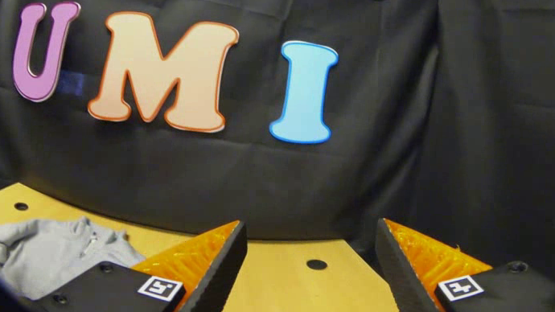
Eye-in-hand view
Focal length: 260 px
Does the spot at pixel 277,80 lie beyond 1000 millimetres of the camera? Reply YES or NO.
NO
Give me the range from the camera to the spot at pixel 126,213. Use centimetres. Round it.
65 centimetres
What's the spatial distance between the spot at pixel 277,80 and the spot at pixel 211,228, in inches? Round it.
20 inches
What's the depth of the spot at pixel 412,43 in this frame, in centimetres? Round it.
73 centimetres
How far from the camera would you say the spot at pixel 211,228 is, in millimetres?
694 millimetres
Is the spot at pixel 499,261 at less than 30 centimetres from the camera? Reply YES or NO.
NO
